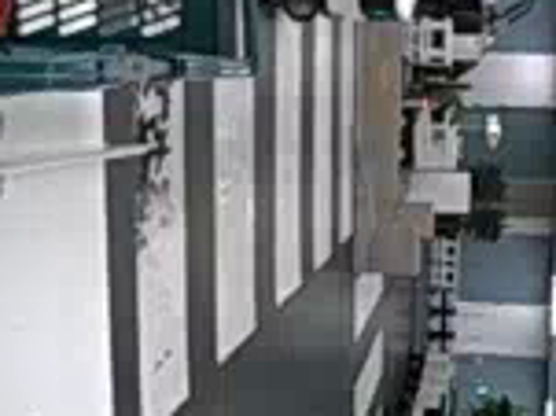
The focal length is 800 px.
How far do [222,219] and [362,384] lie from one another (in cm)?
460.2

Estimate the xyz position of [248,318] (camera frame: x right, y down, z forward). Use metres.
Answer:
(-0.121, 0.512, 3.782)

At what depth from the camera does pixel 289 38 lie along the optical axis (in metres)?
4.282

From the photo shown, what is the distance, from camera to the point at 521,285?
1167.3 cm

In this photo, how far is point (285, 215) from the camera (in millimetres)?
4372

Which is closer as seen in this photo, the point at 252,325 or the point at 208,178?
the point at 208,178

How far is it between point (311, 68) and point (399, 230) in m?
2.471

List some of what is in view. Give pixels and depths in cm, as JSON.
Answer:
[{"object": "crate", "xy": [75, 79], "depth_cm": 29.8}]

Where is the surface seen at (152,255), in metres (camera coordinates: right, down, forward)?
(-0.391, 0.156, 2.703)

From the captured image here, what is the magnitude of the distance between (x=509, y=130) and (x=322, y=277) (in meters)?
7.083

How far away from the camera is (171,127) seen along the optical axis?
2.801m

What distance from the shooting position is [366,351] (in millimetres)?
7659

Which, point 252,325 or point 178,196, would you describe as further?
point 252,325

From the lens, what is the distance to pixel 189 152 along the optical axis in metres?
2.984

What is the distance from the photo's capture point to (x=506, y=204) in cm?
1171.6

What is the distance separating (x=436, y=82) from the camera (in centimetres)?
991.4

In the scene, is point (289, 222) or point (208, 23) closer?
point (208, 23)

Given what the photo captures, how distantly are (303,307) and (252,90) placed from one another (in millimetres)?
1707
